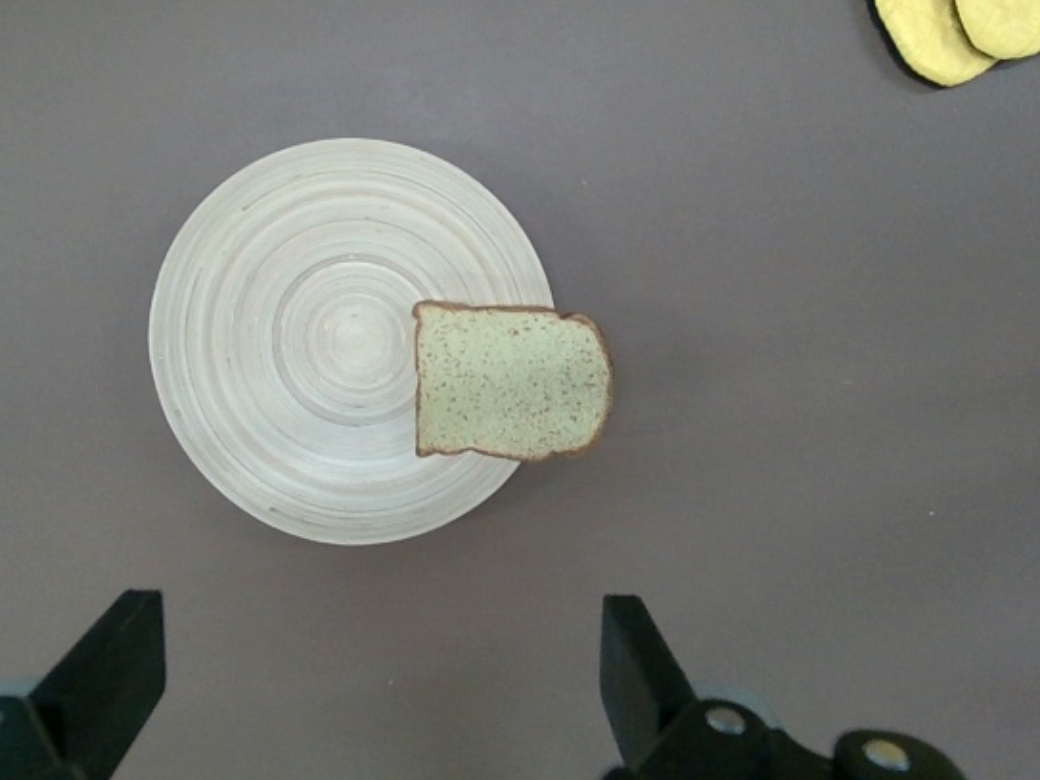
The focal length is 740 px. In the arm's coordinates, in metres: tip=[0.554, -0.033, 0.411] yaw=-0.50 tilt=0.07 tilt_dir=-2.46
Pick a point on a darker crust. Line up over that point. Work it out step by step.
Darker crust: pixel (447, 305)
Where the gripper would land: (433, 332)
Offset right in the picture ≈ 0.011 m
Offset up in the picture ≈ 0.018 m
Picture right, in the arm's axes = (cos(yaw), sin(yaw)) = (cos(-0.50), sin(-0.50)) = (0.878, -0.479)
Picture up, in the arm's axes = (-sin(yaw), cos(yaw)) = (0.479, 0.878)
Move = offset right · picture right + offset up · picture up = 0.011 · (0.878, -0.479) + 0.018 · (0.479, 0.878) = (0.018, 0.011) m
New position = tip + move = (0.554, -0.033) + (0.018, 0.011) = (0.572, -0.022) m
Distance to move = √(0.018² + 0.011²) = 0.021 m
Lined up before the move (within 0.02 m)? 0.021 ≥ 0.02, so no
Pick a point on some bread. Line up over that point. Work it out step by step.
Bread: pixel (514, 378)
Where the gripper would land: (433, 332)
Offset right in the picture ≈ 0.058 m
Offset up in the picture ≈ -0.031 m
Picture right, in the arm's axes = (cos(yaw), sin(yaw)) = (cos(-0.50), sin(-0.50)) = (0.878, -0.479)
Picture up, in the arm's axes = (-sin(yaw), cos(yaw)) = (0.479, 0.878)
Move = offset right · picture right + offset up · picture up = 0.058 · (0.878, -0.479) + (-0.031) · (0.479, 0.878) = (0.036, -0.055) m
New position = tip + move = (0.554, -0.033) + (0.036, -0.055) = (0.590, -0.088) m
Distance to move = √(0.036² + (-0.055)²) = 0.066 m
Lined up before the move (within 0.02 m)? 0.066 ≥ 0.02, so no
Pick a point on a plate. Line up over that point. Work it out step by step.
Plate: pixel (297, 273)
Where the gripper would land: (433, 332)
Offset right in the picture ≈ -0.101 m
Offset up in the picture ≈ 0.044 m
Picture right, in the arm's axes = (cos(yaw), sin(yaw)) = (cos(-0.50), sin(-0.50)) = (0.878, -0.479)
Picture up, in the arm's axes = (-sin(yaw), cos(yaw)) = (0.479, 0.878)
Move = offset right · picture right + offset up · picture up = -0.101 · (0.878, -0.479) + 0.044 · (0.479, 0.878) = (-0.068, 0.087) m
New position = tip + move = (0.554, -0.033) + (-0.068, 0.087) = (0.486, 0.054) m
Distance to move = √((-0.068)² + 0.087²) = 0.110 m
Lined up before the move (within 0.02 m)? 0.110 ≥ 0.02, so no
